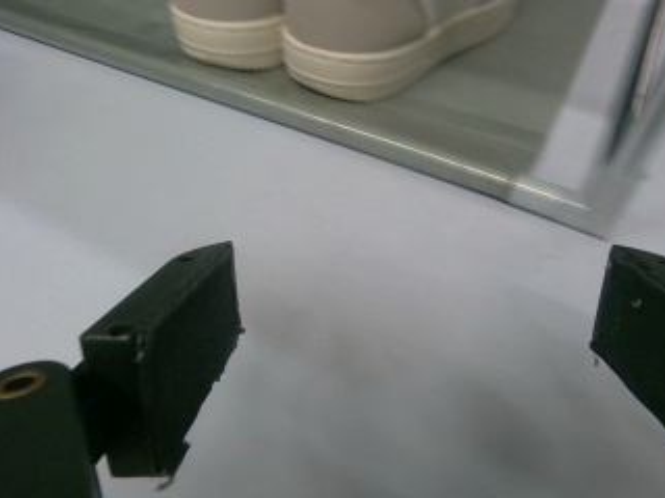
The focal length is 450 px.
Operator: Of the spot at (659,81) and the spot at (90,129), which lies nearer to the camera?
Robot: The spot at (659,81)
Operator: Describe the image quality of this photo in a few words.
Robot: Slightly blurry and grainy.
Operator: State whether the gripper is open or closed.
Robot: The gripper is open, with its jaws spread apart.
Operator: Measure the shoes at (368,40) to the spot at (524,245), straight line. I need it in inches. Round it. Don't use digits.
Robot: Four inches
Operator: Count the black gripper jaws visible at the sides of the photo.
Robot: There are two black gripper jaws.
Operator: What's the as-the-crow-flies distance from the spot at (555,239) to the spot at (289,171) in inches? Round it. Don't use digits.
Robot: Four inches
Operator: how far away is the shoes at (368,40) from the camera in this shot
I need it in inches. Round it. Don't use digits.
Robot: Seven inches
